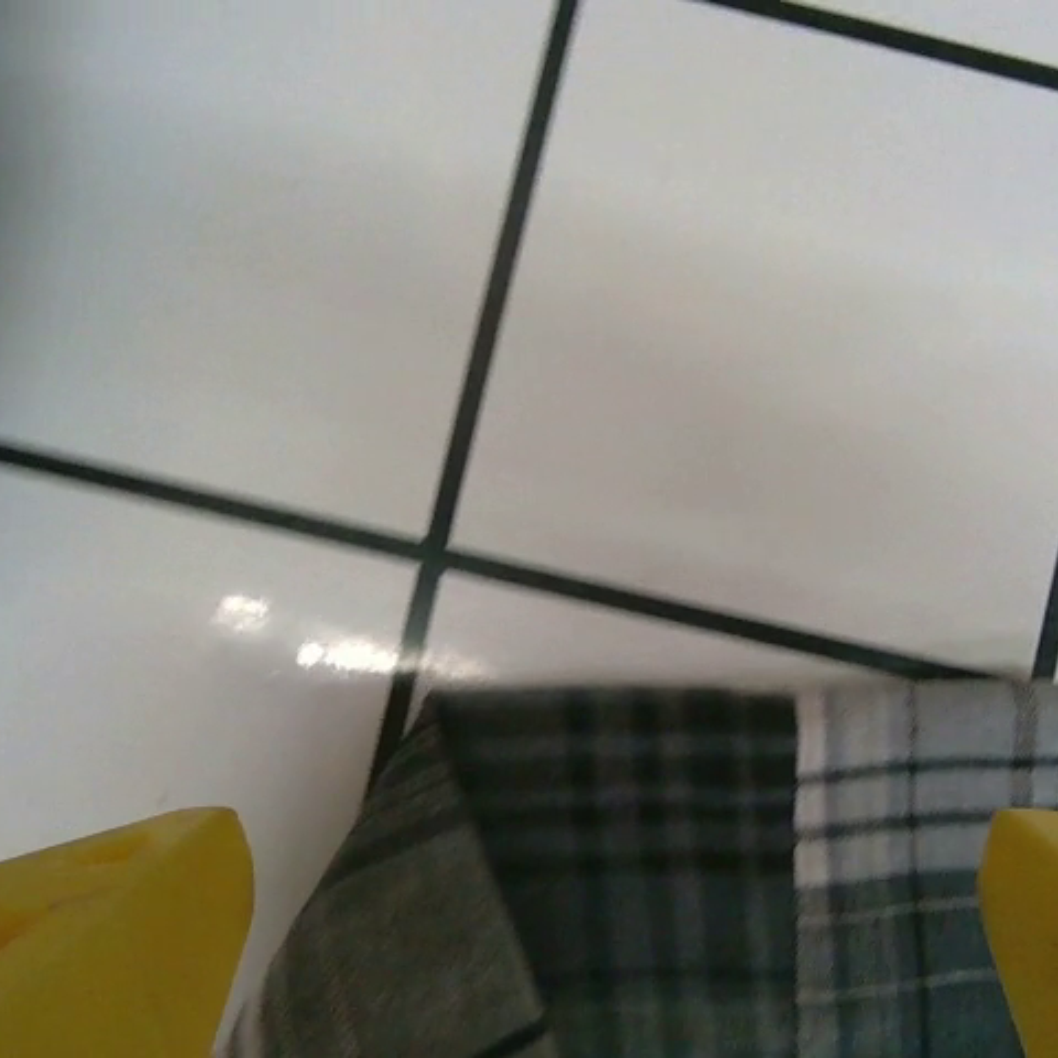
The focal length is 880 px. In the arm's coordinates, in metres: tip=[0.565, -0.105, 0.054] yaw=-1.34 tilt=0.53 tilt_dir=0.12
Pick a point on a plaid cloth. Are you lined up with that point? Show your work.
Plaid cloth: at (631, 810)
Spot straight below the gripper: (594, 771)
Error right in the image: about 0.006 m
Error up in the image: about -0.006 m
Image right, in the arm's axes = (cos(yaw), sin(yaw)) = (cos(-1.34), sin(-1.34)) = (0.229, -0.973)
Image up, in the arm's axes = (-sin(yaw), cos(yaw)) = (0.973, 0.229)
Move = error right * image right + error up * image up = 0.006 * (0.229, -0.973) + (-0.006) * (0.973, 0.229) = (-0.004, -0.007) m
Target = tip + move = (0.565, -0.105) + (-0.004, -0.007) = (0.561, -0.112) m
Length of the move = sqrt((-0.004)^2 + (-0.007)^2) = 0.008 m
Lined up (within 0.02 m)? 0.008 < 0.02, so yes
